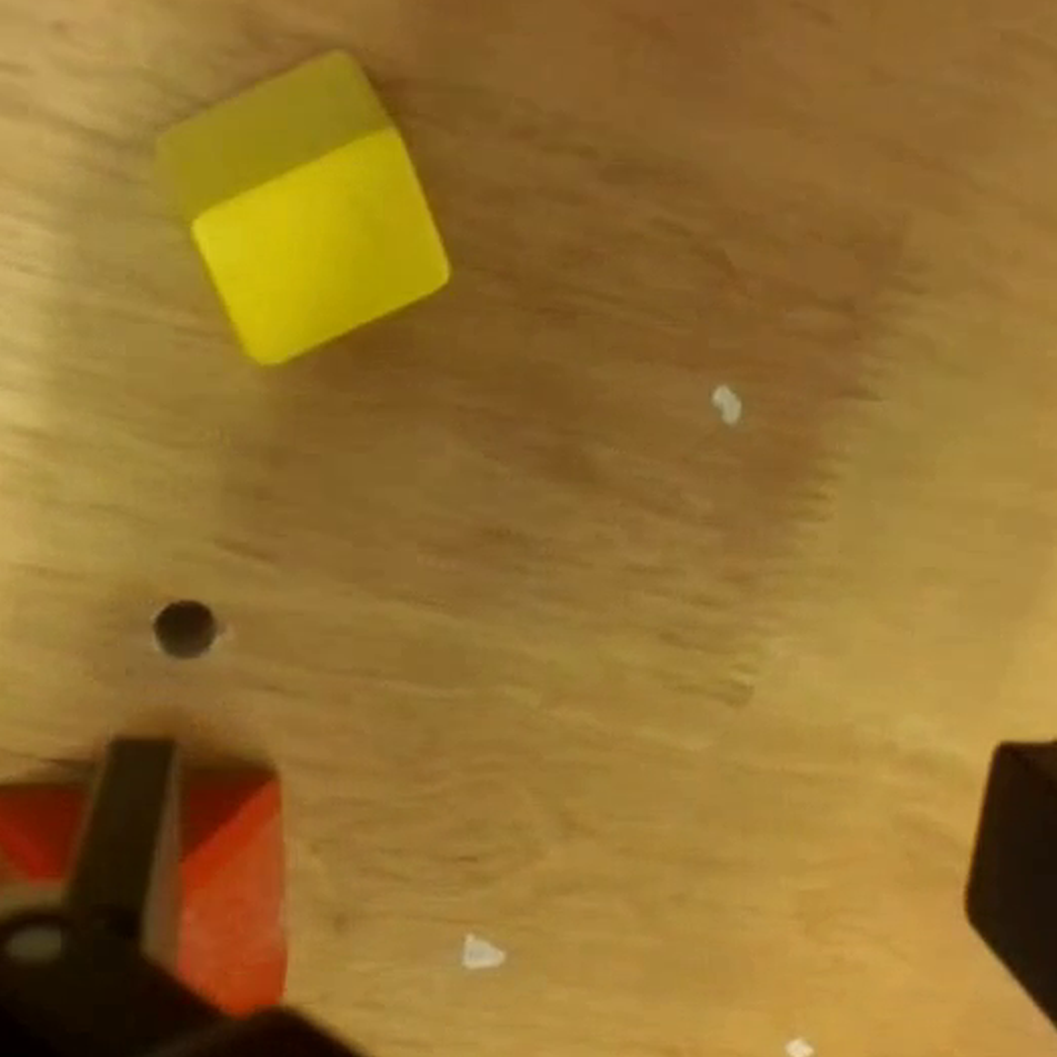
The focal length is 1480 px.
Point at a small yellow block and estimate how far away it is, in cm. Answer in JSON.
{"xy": [288, 175], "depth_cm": 17.7}
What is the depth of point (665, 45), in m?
0.196
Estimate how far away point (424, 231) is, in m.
0.182
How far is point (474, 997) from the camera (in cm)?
25.2
